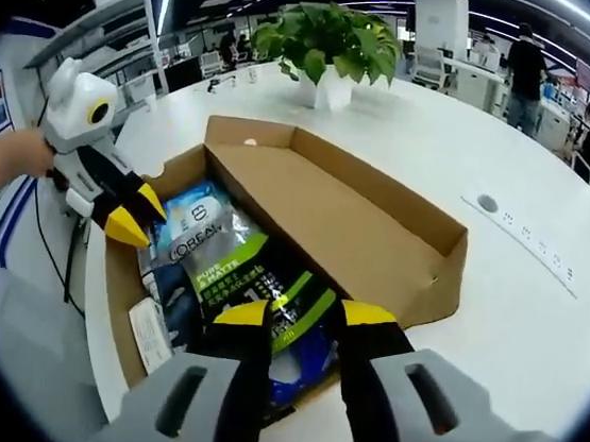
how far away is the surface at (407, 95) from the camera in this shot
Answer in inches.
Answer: ~24.3 inches.
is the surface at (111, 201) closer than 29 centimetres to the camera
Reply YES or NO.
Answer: YES.
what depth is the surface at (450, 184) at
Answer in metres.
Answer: ~0.295 metres.
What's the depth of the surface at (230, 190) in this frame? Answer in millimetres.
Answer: ~246 millimetres.
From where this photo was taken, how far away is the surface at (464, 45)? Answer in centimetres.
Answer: ~260.2 centimetres.
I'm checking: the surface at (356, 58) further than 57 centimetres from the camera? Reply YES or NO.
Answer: NO.
